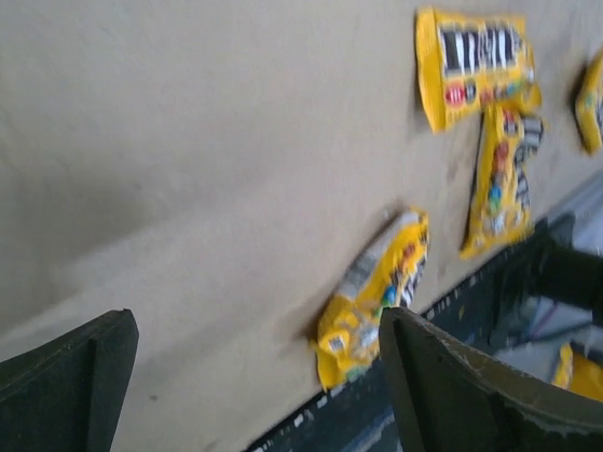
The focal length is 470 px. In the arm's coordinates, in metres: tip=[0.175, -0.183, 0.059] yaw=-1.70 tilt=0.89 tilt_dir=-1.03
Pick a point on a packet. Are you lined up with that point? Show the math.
Packet: at (382, 277)
Spot straight below the gripper: (170, 270)
Error right in the image ≈ 0.122 m
Error up in the image ≈ -0.034 m
Image right, in the arm's axes = (cos(yaw), sin(yaw)) = (cos(-1.70), sin(-1.70)) = (-0.129, -0.992)
Image up, in the arm's axes = (-sin(yaw), cos(yaw)) = (0.992, -0.129)
Move = error right × image right + error up × image up = 0.122 × (-0.129, -0.992) + (-0.034) × (0.992, -0.129) = (-0.049, -0.117) m
Target = tip + move = (0.175, -0.183) + (-0.049, -0.117) = (0.126, -0.300) m
Length of the move = √((-0.049)² + (-0.117)²) = 0.127 m
Lined up (within 0.02 m)? 0.127 ≥ 0.02, so no
